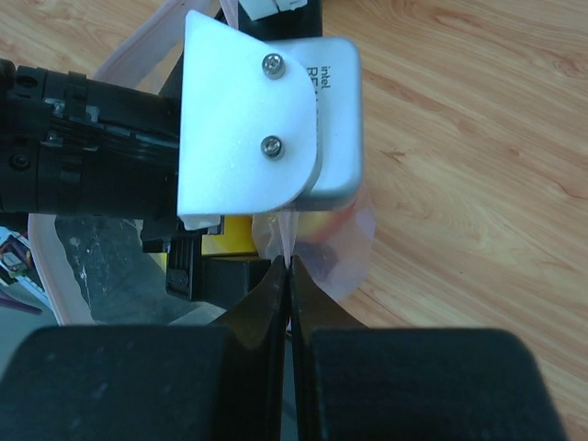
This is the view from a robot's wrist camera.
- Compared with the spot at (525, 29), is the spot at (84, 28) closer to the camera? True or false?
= False
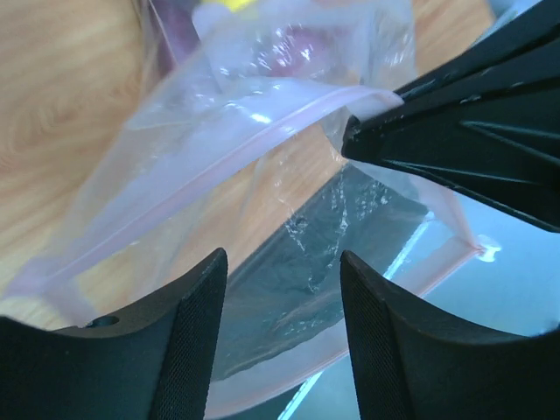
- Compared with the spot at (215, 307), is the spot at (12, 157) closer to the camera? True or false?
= False
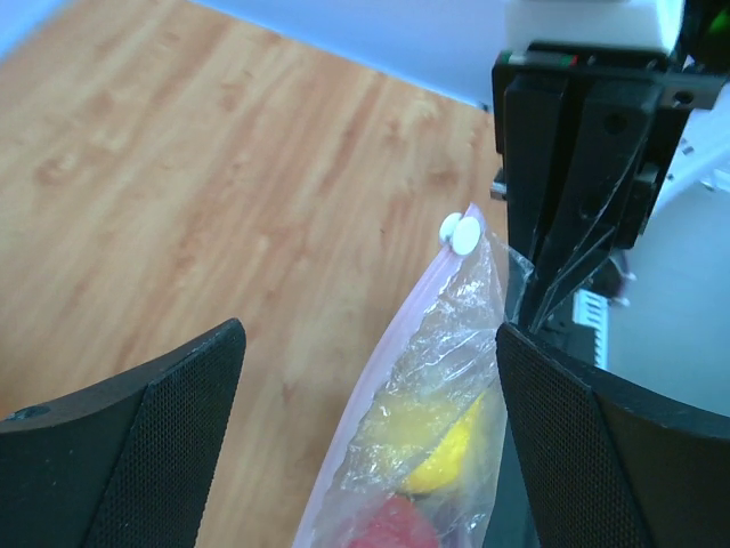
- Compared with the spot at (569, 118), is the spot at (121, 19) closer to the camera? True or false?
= False
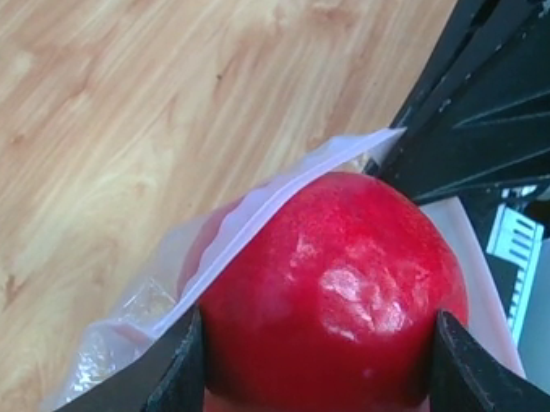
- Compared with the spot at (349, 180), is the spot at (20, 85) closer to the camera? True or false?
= False
